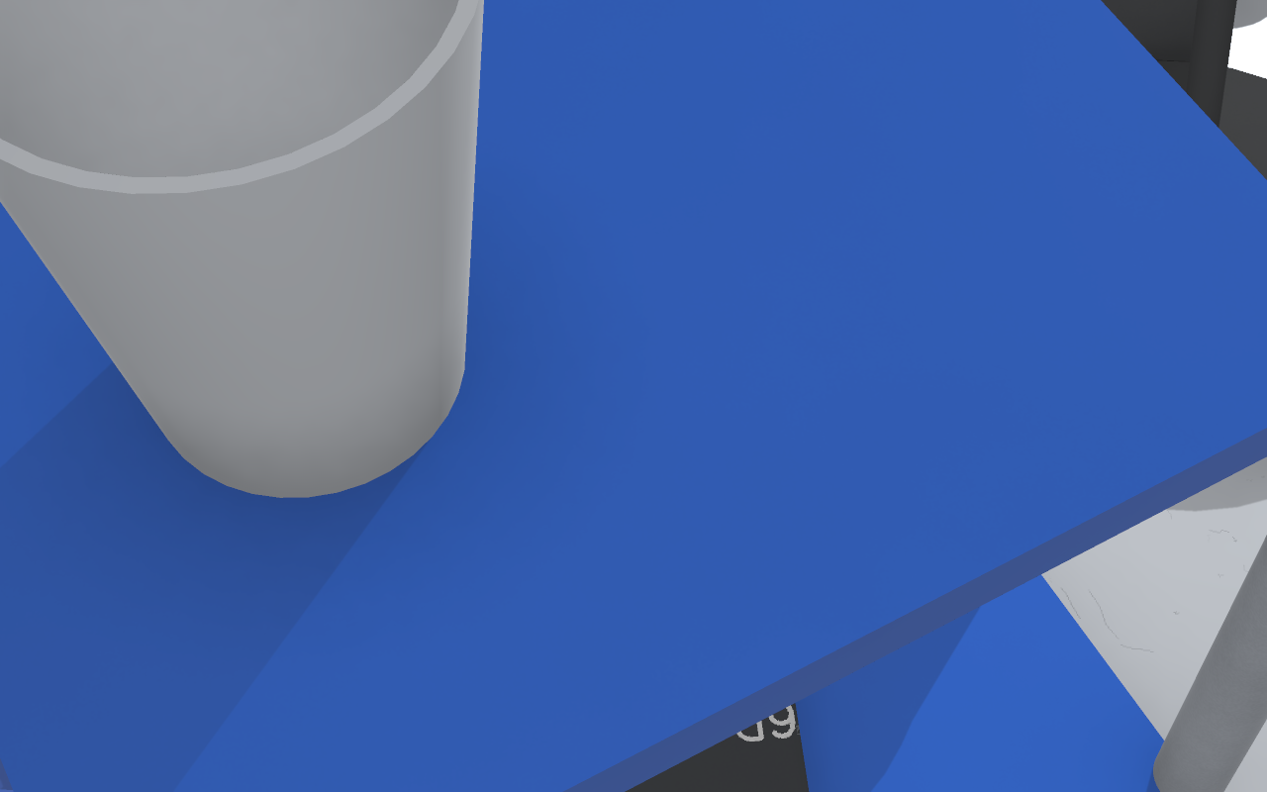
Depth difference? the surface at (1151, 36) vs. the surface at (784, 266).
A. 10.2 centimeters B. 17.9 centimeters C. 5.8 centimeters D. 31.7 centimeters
D. 31.7 centimeters
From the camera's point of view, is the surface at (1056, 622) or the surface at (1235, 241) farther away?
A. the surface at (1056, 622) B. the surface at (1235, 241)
A. the surface at (1056, 622)
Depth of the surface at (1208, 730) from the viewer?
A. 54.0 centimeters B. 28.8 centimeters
A. 54.0 centimeters
